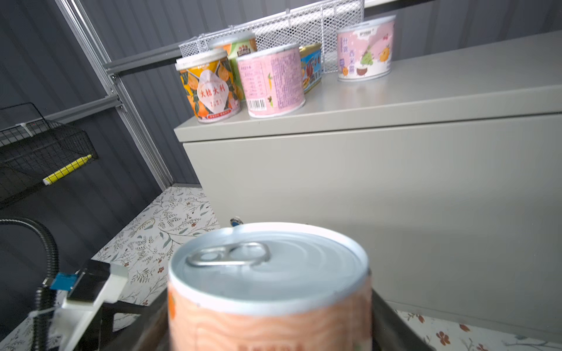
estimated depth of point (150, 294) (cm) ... 48
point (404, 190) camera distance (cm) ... 23
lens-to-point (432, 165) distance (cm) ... 20
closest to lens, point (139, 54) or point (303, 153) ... point (303, 153)
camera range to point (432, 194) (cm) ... 22
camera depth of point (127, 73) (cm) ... 69
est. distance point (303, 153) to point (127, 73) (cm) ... 76
